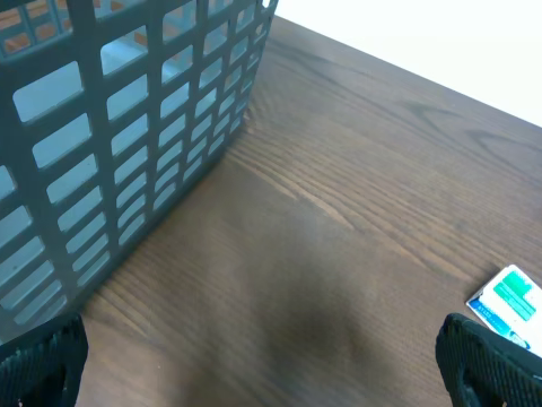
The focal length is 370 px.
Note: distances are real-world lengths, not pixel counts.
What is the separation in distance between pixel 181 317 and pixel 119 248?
0.223ft

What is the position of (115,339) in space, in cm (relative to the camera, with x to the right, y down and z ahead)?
(-10.7, 9.4, 24.8)

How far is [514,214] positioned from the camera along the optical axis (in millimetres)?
405

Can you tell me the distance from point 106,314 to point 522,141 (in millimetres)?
539

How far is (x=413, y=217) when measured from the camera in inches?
14.68

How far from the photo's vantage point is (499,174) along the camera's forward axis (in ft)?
1.452

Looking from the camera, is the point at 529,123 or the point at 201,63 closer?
the point at 201,63

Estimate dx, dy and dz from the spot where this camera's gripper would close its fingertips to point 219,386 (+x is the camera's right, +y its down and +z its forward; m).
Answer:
(-0.031, 0.088, 0.148)

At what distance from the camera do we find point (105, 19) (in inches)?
4.89

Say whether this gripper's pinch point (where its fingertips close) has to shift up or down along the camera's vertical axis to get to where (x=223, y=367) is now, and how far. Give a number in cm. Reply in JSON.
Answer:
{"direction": "down", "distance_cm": 7.9}

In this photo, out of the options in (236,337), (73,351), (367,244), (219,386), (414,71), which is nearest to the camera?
(73,351)

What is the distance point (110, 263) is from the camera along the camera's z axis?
24.8 centimetres

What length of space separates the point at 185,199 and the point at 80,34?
22.0cm

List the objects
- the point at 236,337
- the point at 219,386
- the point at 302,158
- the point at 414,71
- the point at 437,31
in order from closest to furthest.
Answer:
the point at 219,386 → the point at 236,337 → the point at 302,158 → the point at 437,31 → the point at 414,71

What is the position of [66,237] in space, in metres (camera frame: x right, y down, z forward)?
(-0.099, 0.017, 0.174)

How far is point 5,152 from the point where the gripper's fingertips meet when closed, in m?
0.097

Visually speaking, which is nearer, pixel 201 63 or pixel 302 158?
pixel 201 63

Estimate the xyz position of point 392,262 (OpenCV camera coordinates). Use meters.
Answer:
(0.109, 0.054, 0.334)

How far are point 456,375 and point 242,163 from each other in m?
0.307

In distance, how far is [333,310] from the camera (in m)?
0.294

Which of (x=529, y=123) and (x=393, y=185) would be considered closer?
(x=393, y=185)

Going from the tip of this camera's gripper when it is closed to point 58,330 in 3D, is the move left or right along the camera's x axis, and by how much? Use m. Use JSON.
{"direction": "left", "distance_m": 0.047}

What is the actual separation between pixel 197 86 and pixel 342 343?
210 millimetres

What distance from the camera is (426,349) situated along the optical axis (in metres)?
0.288

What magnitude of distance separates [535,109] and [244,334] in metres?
0.522

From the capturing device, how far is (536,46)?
0.480 metres

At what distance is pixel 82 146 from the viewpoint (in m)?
0.148
